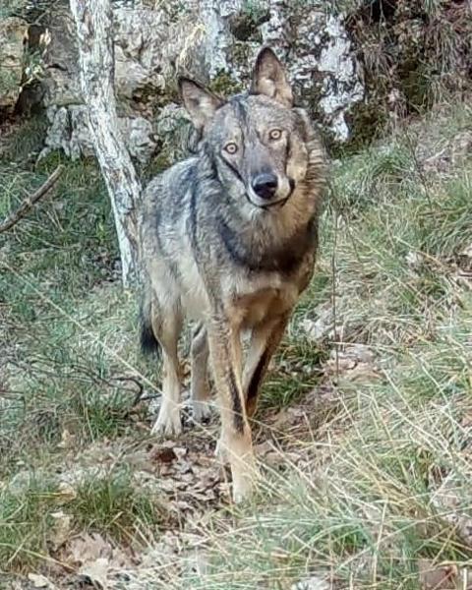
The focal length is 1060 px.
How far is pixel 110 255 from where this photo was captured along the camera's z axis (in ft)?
34.2

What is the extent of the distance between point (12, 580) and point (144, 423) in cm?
212

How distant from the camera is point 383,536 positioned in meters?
3.34

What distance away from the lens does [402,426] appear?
4129 millimetres

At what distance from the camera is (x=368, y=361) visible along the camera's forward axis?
5707 millimetres

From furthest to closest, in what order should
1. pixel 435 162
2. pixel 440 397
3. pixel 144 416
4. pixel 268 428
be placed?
pixel 435 162, pixel 144 416, pixel 268 428, pixel 440 397

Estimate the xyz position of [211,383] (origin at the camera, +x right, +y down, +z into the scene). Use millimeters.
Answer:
(-145, 529, 6383)

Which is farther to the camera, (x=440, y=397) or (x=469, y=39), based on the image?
(x=469, y=39)

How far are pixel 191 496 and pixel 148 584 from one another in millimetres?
1101

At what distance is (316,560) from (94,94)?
6.02 metres

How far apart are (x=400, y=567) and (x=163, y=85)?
8.14m

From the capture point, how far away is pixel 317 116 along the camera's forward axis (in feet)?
31.7

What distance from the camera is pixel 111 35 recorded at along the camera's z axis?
28.3 ft

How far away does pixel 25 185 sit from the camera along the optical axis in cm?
1088

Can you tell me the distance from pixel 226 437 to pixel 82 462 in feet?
2.32

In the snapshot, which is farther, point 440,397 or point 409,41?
point 409,41

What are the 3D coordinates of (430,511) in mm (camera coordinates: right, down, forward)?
(610, 681, 3334)

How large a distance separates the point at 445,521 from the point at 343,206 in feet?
15.5

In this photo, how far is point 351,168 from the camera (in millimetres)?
8648

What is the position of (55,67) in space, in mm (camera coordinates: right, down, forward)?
(-1982, -2501, 11664)

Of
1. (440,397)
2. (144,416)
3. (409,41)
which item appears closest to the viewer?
(440,397)

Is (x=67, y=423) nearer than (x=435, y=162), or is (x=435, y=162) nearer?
(x=67, y=423)

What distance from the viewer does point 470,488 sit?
3.40m
